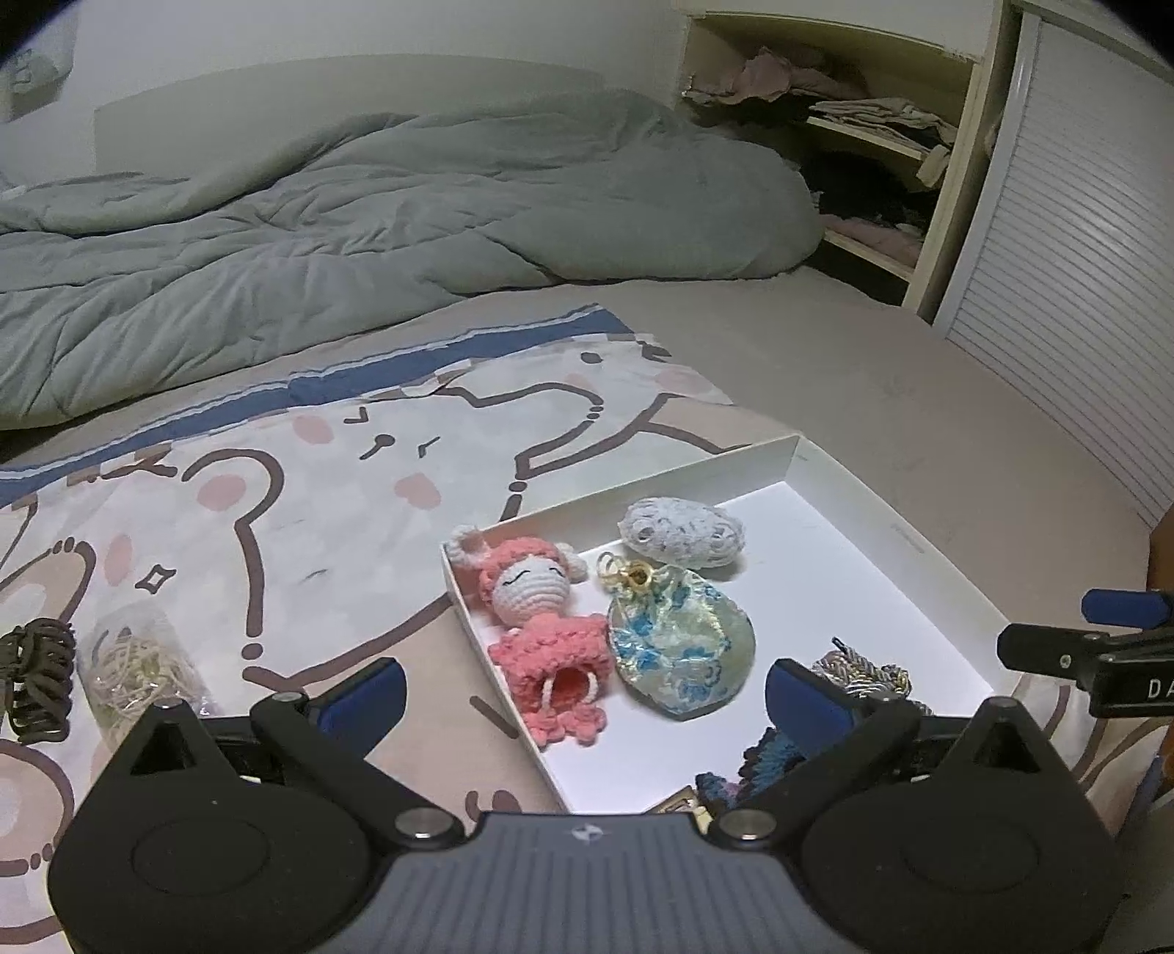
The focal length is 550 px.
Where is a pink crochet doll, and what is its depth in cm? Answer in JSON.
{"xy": [556, 664], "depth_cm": 27.0}
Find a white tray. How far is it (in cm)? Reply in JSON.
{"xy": [829, 561], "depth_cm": 40.5}
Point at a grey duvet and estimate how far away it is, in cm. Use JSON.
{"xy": [609, 157], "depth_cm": 90.8}
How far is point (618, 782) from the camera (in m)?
0.270
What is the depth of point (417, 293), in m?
0.651
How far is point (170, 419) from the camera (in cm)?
44.2
